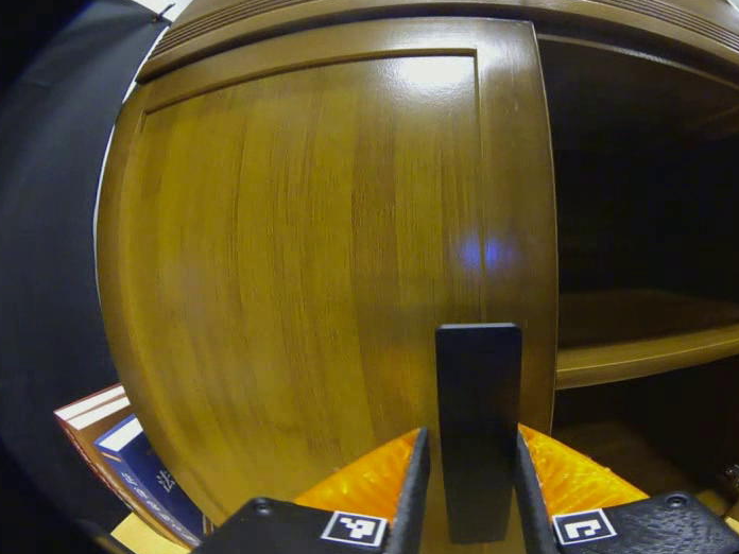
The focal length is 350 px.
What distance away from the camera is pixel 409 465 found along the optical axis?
104 mm

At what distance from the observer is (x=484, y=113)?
5.02 inches

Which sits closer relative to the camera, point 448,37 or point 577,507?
point 577,507

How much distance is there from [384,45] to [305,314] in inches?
6.01

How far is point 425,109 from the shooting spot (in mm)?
133

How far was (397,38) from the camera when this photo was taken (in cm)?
13.3

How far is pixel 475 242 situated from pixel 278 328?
99 mm

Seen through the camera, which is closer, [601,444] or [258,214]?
[258,214]

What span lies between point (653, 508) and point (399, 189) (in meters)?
0.15

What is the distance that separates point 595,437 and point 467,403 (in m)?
0.48

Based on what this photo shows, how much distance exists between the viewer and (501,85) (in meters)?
0.12

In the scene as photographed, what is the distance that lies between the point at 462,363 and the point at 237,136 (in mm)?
160

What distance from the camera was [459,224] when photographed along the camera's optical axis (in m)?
0.13

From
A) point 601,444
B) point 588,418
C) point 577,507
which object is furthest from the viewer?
point 588,418

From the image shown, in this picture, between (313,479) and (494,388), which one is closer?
(494,388)

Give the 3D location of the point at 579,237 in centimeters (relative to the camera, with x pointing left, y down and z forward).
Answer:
(-29.0, -6.7, 40.7)

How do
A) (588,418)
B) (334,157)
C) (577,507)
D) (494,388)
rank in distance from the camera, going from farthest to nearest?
(588,418), (334,157), (494,388), (577,507)

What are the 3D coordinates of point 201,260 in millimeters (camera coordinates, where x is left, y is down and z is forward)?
(89, -9, 161)

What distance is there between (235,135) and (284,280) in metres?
0.09

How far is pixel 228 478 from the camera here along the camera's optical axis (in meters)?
0.18

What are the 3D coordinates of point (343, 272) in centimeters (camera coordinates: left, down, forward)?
(1.1, -0.2, 14.6)

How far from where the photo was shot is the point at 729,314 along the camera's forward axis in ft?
0.51

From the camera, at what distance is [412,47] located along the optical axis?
0.433ft
